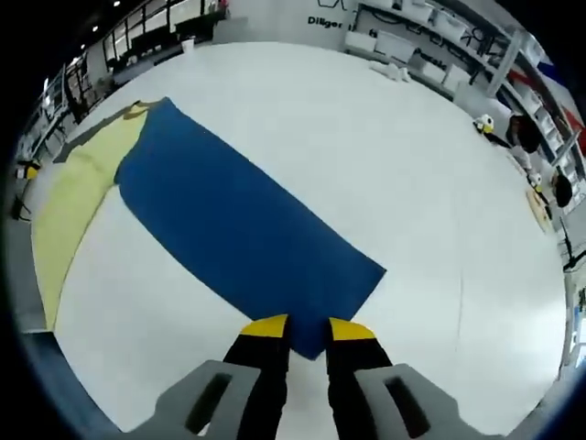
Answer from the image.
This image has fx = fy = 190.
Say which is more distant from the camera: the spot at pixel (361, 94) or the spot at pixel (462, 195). the spot at pixel (361, 94)
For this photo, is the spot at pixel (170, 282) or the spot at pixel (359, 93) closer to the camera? the spot at pixel (170, 282)
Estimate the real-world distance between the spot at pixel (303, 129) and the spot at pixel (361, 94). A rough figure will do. about 216 mm
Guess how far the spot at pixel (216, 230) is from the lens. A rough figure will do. about 139 mm
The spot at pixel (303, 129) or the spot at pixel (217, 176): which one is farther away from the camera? the spot at pixel (303, 129)
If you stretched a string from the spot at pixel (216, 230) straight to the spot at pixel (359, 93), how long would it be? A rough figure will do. about 394 mm
